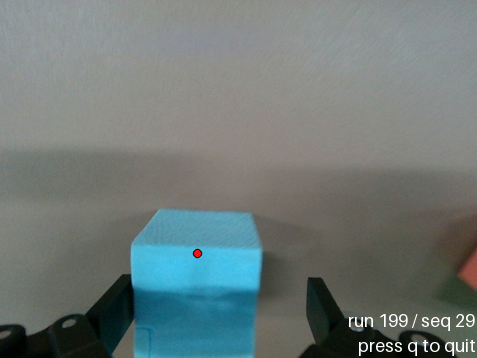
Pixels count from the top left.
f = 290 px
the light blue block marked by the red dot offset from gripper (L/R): Left by 8mm.
